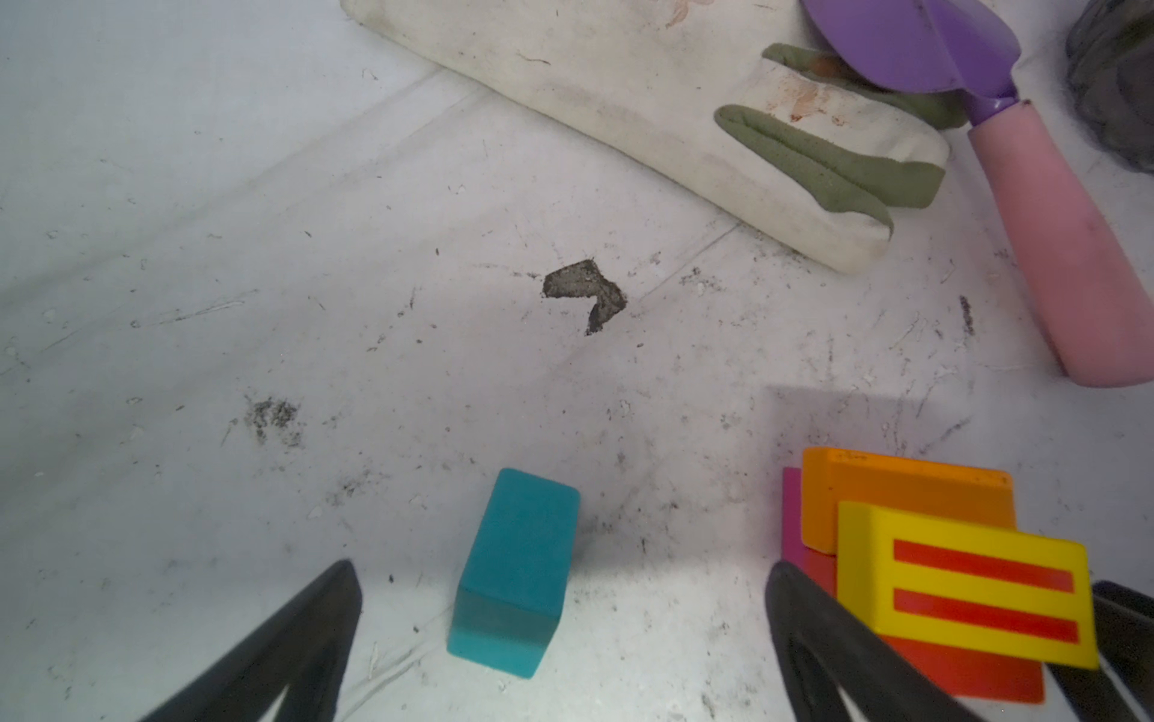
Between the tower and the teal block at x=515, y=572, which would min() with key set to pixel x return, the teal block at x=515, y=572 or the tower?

the teal block

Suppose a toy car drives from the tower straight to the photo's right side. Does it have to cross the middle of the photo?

no

